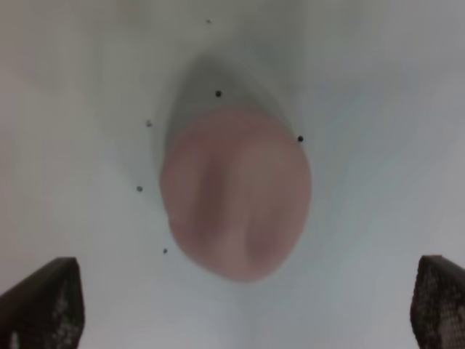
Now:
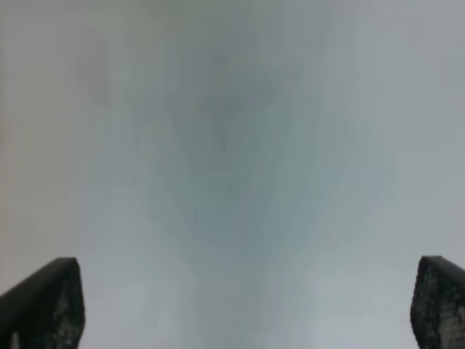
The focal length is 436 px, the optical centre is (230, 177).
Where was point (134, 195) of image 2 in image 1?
[137, 189]
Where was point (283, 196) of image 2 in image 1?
[387, 215]
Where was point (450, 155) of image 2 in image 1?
out of view
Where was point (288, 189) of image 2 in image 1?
[397, 204]
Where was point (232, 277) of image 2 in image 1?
[283, 325]
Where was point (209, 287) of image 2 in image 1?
[247, 335]
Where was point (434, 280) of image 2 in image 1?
on the gripper
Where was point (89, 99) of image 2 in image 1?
[59, 14]
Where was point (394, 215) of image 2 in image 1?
out of view
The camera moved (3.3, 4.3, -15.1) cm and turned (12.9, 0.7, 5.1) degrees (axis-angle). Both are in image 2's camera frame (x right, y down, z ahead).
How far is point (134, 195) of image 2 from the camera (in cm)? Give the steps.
Match in image 1: (137, 189)
Lens distortion: small
Corrected for the turn = (137, 189) rotated by (-12.9, -0.7, -5.1) degrees = (134, 299)
Disparity in y = 299 − 195 = 104 px
Pixels from centre = 299 − 177 = 122 px
Depth = (focal length × move down − pixels from centre × move ahead) ÷ disparity = (436 × 4.3 − 122 × (-15.1)) ÷ 104 = (1874.8 − (-1842.2)) ÷ 104 = 3717 ÷ 104 = 35.7 cm
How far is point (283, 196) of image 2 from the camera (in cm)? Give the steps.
Match in image 1: (387, 215)
Lens distortion: small
Corrected for the turn = (387, 215) rotated by (-12.9, -0.7, -5.1) degrees = (395, 302)
Disparity in x = 395 − 283 = 112 px
Pixels from centre = 395 − 230 = 165 px
Depth = (focal length × move right − pixels from centre × move ahead) ÷ disparity = (436 × 3.3 − 165 × (-15.1)) ÷ 112 = (1438.8 − (-2491.5)) ÷ 112 = 3930.3 ÷ 112 = 35.1 cm
